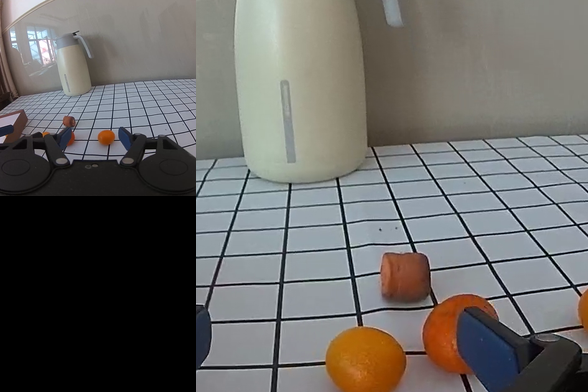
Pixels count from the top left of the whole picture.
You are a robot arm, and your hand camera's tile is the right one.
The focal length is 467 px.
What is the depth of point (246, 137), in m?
0.466
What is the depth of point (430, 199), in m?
0.406
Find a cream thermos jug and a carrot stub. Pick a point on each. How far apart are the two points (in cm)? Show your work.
Cream thermos jug: at (301, 51), depth ≈ 41.1 cm
Carrot stub: at (405, 277), depth ≈ 26.0 cm
Offset across the image ≈ 19.3 cm
Depth offset = 41.1 − 26.0 = 15.1 cm
Total distance = √(offset across the image² + depth offset²) = √(19.3² + 15.1²) = 24.5 cm
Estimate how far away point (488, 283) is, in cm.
28.4
